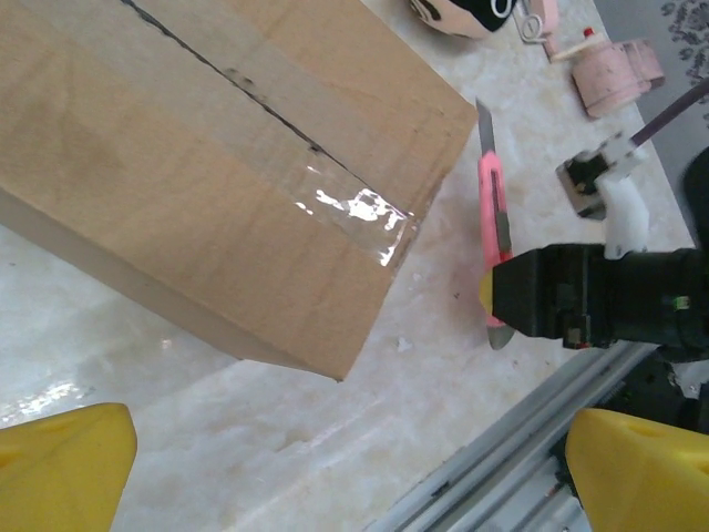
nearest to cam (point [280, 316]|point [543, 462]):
point [280, 316]
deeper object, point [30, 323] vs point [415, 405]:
point [415, 405]
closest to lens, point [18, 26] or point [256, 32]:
point [18, 26]
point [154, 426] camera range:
0.264 m
